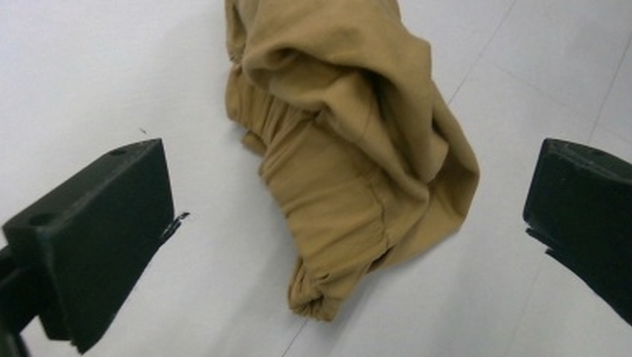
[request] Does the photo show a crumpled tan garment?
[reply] yes
